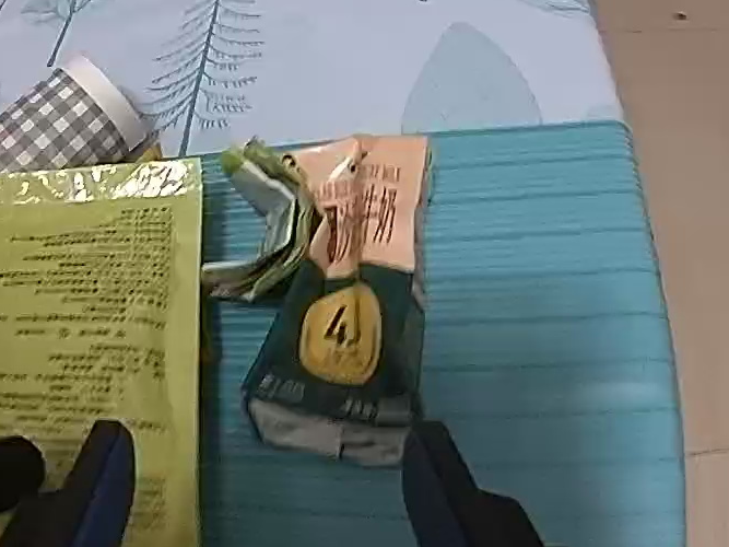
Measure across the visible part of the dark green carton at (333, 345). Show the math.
True span ≈ 10.7 cm
Endpoints: (329, 456), (342, 140)
Span in pixels = √((342 − 329)² + (456 − 140)²) = 316 px
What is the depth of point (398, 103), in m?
0.28
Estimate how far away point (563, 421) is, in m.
0.19
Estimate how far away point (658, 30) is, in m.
1.08
